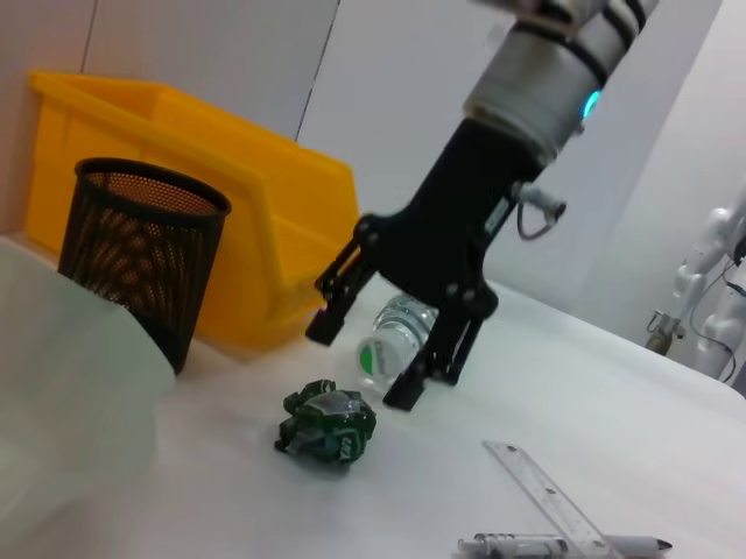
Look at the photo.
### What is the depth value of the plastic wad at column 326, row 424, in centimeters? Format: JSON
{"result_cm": 37}

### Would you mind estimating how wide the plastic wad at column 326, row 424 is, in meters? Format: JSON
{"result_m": 0.05}

